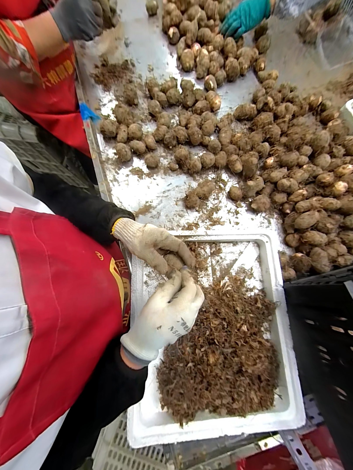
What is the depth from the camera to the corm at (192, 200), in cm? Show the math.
Edge pixels: (192, 190), (192, 209)
Real size across the view: about 5.8 cm
Size in pixels = 209 - 190 = 19 px
Focal length: about 160 px
Distance = focal length * real size / size in pixels = 160 * 5.8 / 19 = 48.8 cm
